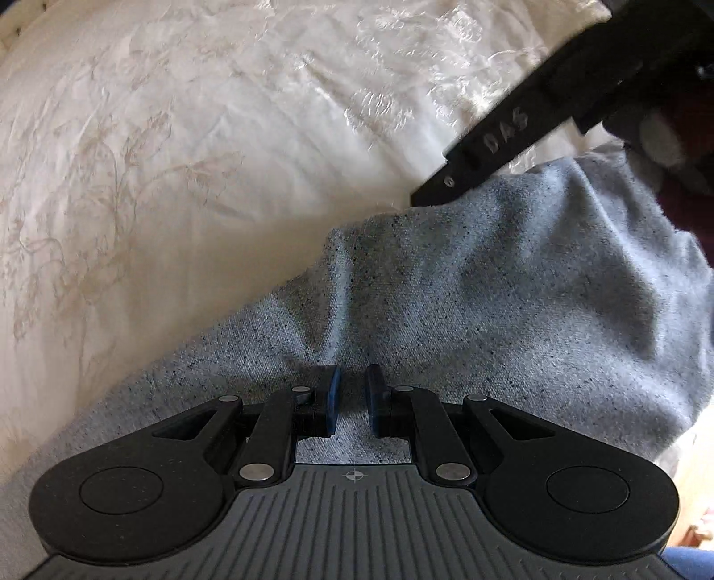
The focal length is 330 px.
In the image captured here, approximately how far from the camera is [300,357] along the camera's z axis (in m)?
0.139

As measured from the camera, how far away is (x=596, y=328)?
140 millimetres

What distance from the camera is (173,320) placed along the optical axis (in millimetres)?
176

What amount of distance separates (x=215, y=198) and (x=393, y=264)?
128mm

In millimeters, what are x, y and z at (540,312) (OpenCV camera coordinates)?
(89, 7, 144)

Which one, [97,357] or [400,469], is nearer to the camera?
[400,469]

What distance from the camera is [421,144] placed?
0.209 metres

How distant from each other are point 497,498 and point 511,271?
0.120m

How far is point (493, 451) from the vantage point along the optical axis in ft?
0.222

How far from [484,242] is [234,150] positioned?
173mm

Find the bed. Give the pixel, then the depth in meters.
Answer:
(188, 188), 0.197 meters

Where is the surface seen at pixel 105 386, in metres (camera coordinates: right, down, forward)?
(-0.157, 0.055, 0.161)

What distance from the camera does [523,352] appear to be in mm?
139

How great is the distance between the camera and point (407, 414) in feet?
0.312

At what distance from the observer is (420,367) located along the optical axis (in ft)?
0.462

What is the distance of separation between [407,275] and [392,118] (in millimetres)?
138

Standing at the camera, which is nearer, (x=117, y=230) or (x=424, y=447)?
(x=424, y=447)

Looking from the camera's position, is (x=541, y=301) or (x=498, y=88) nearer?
(x=541, y=301)
